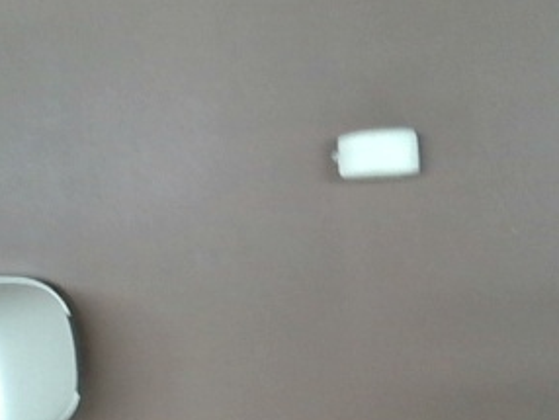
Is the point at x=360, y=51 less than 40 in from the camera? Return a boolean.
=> True
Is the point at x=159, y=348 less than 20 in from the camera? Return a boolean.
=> False
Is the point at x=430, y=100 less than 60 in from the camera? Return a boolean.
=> True
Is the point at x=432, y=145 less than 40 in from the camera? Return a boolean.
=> True
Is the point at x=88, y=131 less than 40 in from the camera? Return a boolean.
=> True
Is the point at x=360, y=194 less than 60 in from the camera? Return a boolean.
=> True
